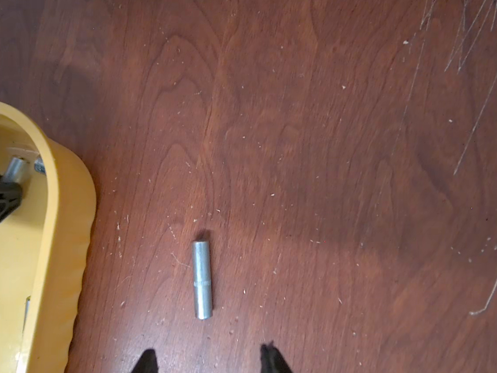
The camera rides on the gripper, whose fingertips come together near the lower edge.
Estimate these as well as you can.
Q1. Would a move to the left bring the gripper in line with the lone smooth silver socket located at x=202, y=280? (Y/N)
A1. Y

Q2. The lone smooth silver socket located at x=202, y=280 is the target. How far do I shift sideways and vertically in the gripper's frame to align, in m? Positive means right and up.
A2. [-0.010, -0.040]

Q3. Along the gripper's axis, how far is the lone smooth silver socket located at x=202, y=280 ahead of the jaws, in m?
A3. 0.085

